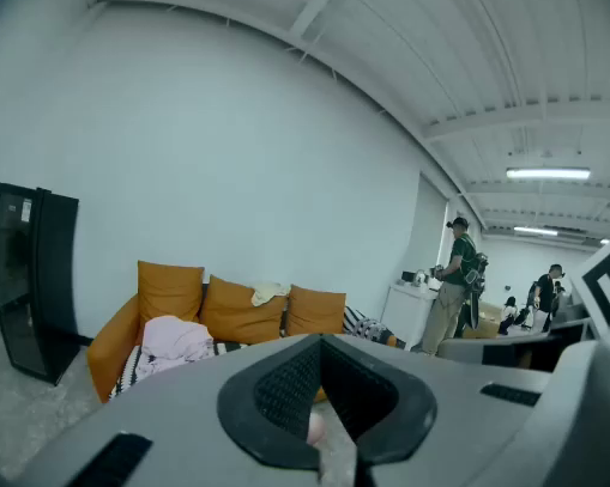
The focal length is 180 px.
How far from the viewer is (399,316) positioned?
1.880 m

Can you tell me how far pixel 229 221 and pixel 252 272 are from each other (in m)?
0.396

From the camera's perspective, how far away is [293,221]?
1.411 meters

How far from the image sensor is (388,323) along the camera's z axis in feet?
6.496

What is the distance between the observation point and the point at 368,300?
1.924 metres

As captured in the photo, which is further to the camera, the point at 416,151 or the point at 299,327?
the point at 416,151

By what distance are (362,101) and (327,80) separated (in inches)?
18.05

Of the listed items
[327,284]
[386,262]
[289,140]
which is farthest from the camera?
[386,262]

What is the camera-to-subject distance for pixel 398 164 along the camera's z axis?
195.4cm

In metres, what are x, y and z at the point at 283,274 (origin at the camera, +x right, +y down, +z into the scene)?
(-0.172, 0.247, 1.418)

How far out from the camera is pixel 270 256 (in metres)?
1.354

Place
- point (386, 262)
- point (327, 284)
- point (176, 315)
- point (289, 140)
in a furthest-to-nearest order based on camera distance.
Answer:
point (386, 262)
point (327, 284)
point (289, 140)
point (176, 315)

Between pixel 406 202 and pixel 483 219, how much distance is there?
12.821 ft

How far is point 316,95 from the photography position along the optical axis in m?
1.379

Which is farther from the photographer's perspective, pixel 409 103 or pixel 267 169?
pixel 409 103

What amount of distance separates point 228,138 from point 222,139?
0.042 m

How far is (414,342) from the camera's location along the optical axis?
1723 mm

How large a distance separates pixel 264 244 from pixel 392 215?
1.506m

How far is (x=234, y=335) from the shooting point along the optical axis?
0.983m

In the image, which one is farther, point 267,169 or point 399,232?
point 399,232

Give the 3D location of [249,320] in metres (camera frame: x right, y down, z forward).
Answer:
(-0.340, 0.466, 1.036)

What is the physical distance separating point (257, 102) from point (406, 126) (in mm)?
1760

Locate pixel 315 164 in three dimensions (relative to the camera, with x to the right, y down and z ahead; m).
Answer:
(0.085, -0.666, 1.452)
